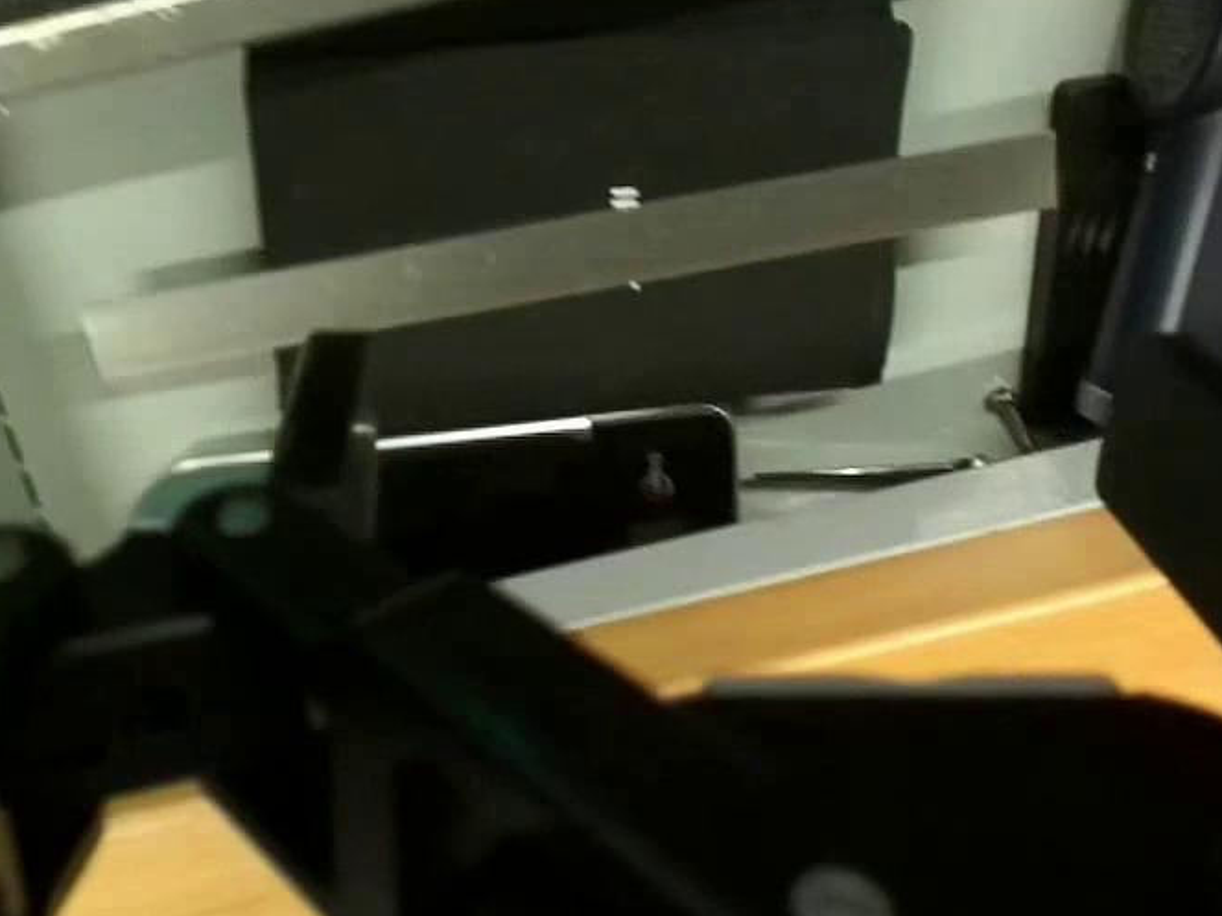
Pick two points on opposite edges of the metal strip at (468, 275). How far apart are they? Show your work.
True size ≈ 34.3 cm
Edge pixels: (93, 345), (1053, 167)
Apparent size = √((1053 − 93)² + (345 − 167)²) = 976 px
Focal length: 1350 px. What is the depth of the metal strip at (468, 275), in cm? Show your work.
Depth = focal length × true size / apparent size = 1350 × 34.3 / 976 = 47.4 cm
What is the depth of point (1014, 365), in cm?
55.7
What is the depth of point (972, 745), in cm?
9.0
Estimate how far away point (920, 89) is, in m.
0.504
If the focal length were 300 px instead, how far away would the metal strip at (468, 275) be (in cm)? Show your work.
Depth = focal length × true size / apparent size = 300 × 34.3 / 976 = 10.5 cm
